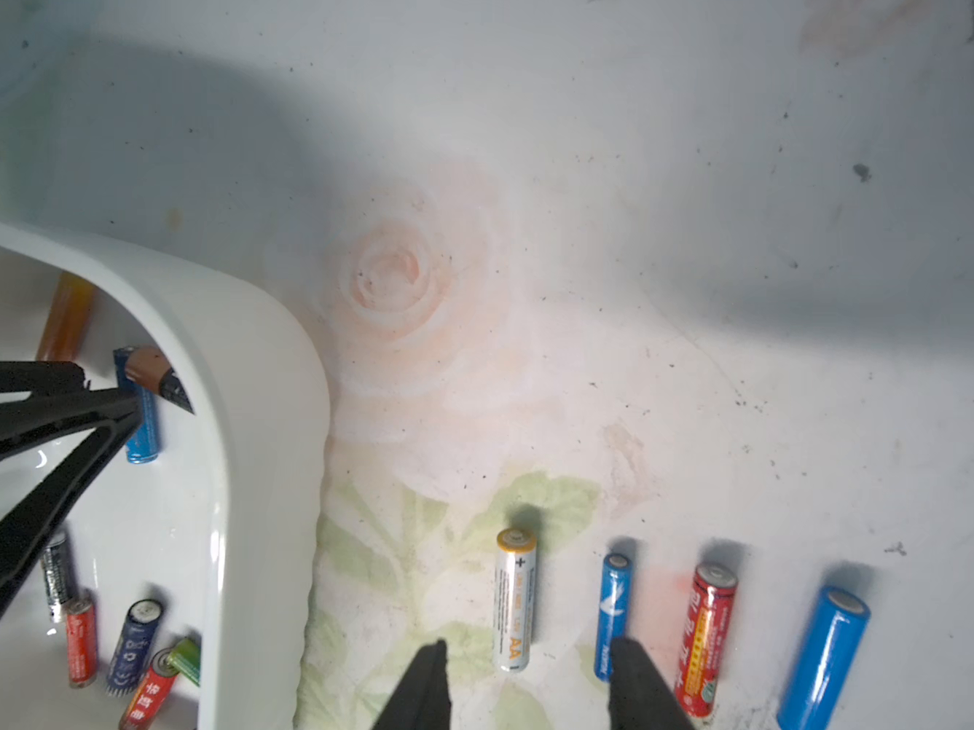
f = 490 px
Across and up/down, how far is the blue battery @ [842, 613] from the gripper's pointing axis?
Move the gripper 100 mm right and 40 mm down.
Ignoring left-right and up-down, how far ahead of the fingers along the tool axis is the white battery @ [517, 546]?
66 mm forward.
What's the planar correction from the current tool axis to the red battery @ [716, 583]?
Aligning the claw with the red battery @ [716, 583] in the gripper's own frame takes 65 mm right and 39 mm down.
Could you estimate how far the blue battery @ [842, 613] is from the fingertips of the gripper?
It measures 117 mm.
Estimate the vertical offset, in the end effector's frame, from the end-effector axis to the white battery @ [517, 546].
You'd move 38 mm down.
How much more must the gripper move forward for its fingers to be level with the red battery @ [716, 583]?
That'd be 54 mm.
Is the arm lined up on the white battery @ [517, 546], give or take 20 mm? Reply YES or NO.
NO
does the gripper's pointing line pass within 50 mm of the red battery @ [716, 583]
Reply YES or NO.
NO
